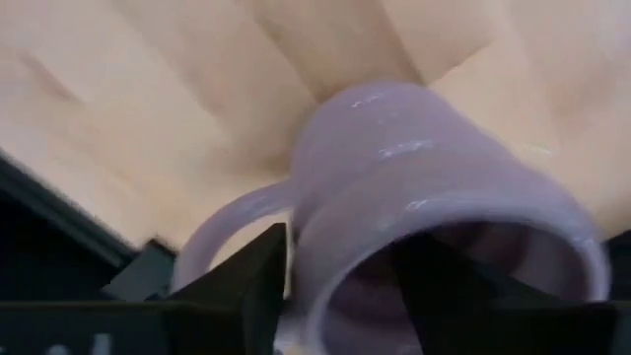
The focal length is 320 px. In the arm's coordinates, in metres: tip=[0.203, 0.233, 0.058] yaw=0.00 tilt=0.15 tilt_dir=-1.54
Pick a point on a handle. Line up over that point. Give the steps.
Handle: pixel (222, 232)
Spot straight below the gripper: (333, 152)
Offset right in the picture ≈ -0.051 m
Offset up in the picture ≈ -0.021 m
Picture right, in the arm's axes = (cos(yaw), sin(yaw)) = (cos(0.00), sin(0.00)) = (1.000, 0.000)
Picture up, in the arm's axes = (-sin(yaw), cos(yaw)) = (0.000, 1.000)
Move = offset right × picture right + offset up × picture up = -0.051 × (1.000, 0.000) + (-0.021) × (0.000, 1.000) = (-0.051, -0.021) m
Target = tip + move = (0.203, 0.233) + (-0.051, -0.021) = (0.152, 0.212) m
Length of the move = √((-0.051)² + (-0.021)²) = 0.055 m
Already lined up (within 0.02 m)? 0.055 ≥ 0.02, so no
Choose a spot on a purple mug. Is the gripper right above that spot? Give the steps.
Purple mug: pixel (414, 177)
Spot straight below the gripper: (333, 152)
Offset right in the picture ≈ 0.013 m
Offset up in the picture ≈ 0.033 m (measured in the arm's xy plane; from this camera angle, the point appears below the landing spot)
Picture right, in the arm's axes = (cos(yaw), sin(yaw)) = (cos(0.00), sin(0.00)) = (1.000, 0.000)
Picture up, in the arm's axes = (-sin(yaw), cos(yaw)) = (0.000, 1.000)
Move = offset right × picture right + offset up × picture up = 0.013 × (1.000, 0.000) + 0.033 × (0.000, 1.000) = (0.013, 0.033) m
Target = tip + move = (0.203, 0.233) + (0.013, 0.033) = (0.216, 0.266) m
Length of the move = √(0.013² + 0.033²) = 0.035 m
Lined up (within 0.02 m)? 0.035 ≥ 0.02, so no
